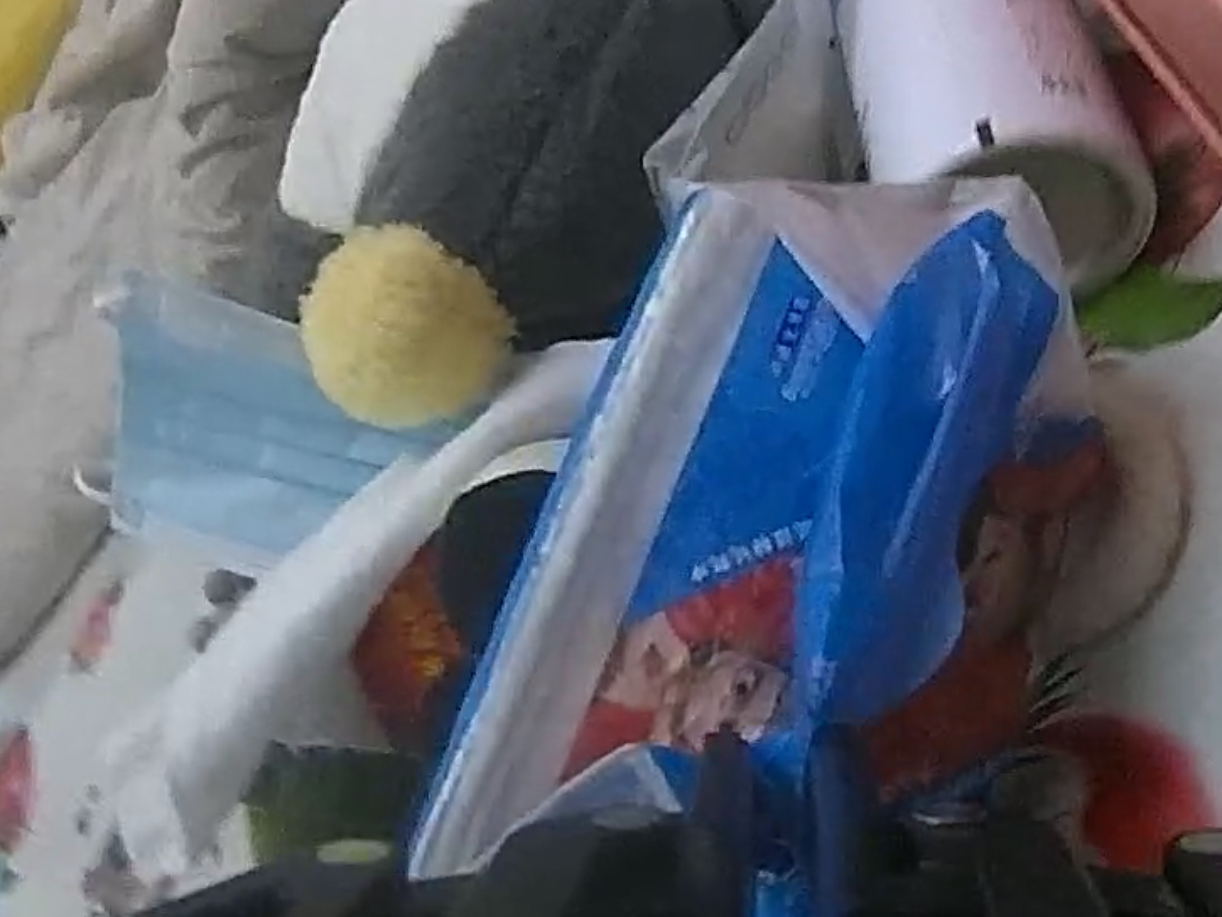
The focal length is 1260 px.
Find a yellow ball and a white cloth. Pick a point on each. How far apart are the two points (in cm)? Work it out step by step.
Yellow ball: pixel (404, 326), depth ≈ 28.0 cm
White cloth: pixel (272, 678), depth ≈ 28.7 cm
Offset across the image ≈ 9.2 cm
Depth offset = 28.7 - 28.0 = 0.7 cm
Straight-line distance = sqrt(offset across the image^2 + depth offset^2) = sqrt(9.2^2 + 0.7^2) = 9.2 cm
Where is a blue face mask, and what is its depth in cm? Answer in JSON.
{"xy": [235, 456], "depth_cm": 34.5}
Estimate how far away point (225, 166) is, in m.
0.52
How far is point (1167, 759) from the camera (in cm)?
22.4
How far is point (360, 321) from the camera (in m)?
0.28
